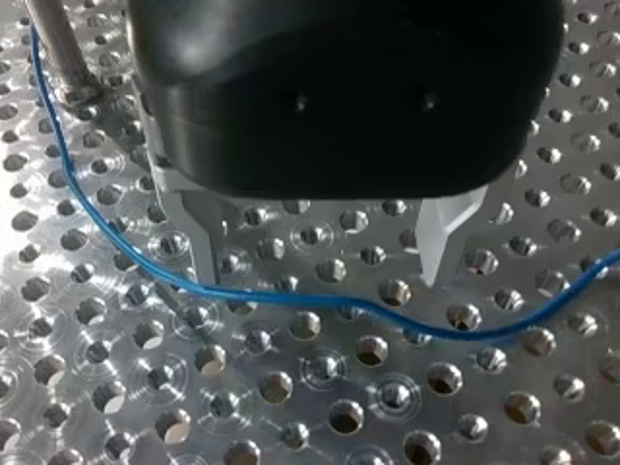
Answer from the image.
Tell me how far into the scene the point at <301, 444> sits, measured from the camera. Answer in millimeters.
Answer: It's 150 millimetres away.
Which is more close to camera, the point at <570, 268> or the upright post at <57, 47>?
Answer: I'd say the point at <570, 268>.
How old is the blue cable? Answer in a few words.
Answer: Can't tell from the photo.
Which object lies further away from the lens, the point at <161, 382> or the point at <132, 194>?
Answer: My answer is the point at <132, 194>.
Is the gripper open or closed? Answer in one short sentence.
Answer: The gripper is open.
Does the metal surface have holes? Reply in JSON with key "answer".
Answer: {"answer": "yes"}
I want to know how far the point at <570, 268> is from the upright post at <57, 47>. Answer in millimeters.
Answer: The distance is about 183 millimetres.
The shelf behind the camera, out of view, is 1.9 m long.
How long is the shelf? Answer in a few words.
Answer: 1.9 m long
